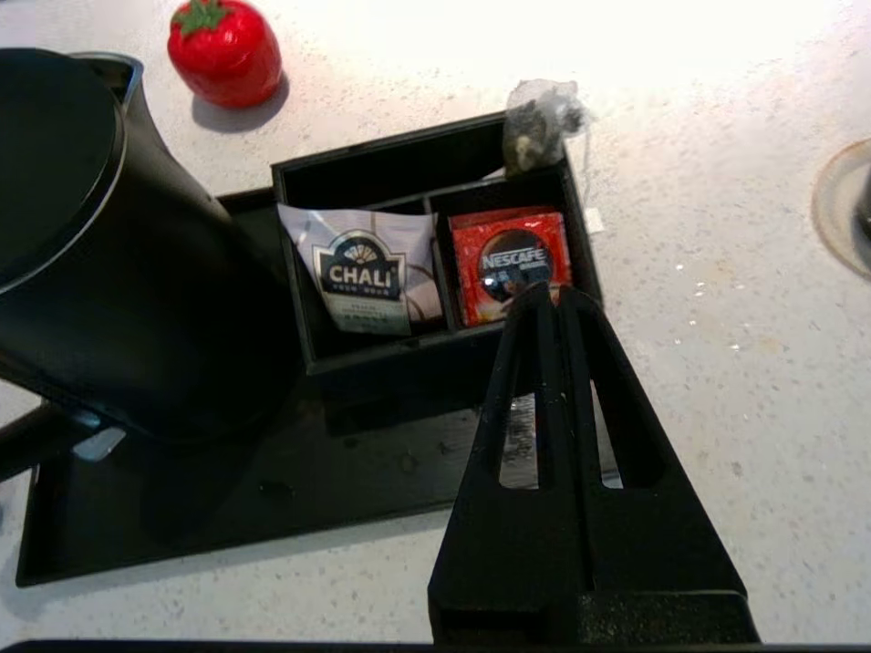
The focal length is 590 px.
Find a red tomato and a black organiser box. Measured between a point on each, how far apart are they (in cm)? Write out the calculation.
Red tomato: at (224, 51), depth ≈ 41.8 cm
Black organiser box: at (390, 379), depth ≈ 34.3 cm
Difference across the image ≈ 26.4 cm
Depth difference = 41.8 - 34.3 = 7.5 cm
Distance = √(difference across the image² + depth difference²) = √(26.4² + 7.5²) = 27.4 cm
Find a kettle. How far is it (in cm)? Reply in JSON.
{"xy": [103, 295], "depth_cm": 23.9}
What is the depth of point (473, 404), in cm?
36.1
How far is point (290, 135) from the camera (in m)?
0.451
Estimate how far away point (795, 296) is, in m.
0.377
